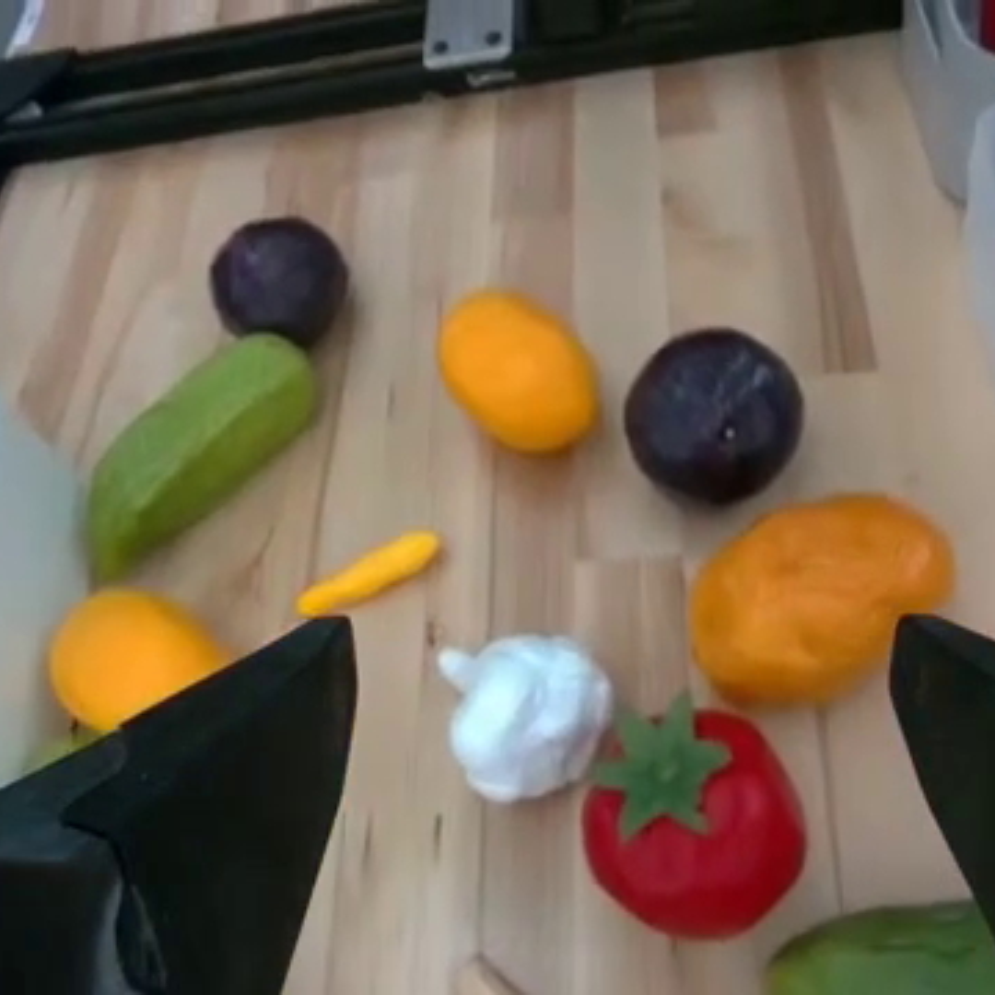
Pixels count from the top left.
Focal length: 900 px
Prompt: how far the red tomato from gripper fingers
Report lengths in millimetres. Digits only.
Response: 162

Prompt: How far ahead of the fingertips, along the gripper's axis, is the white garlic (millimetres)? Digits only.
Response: 156

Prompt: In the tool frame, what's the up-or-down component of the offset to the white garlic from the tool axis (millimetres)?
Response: down: 108

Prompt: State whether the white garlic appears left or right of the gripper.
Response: left

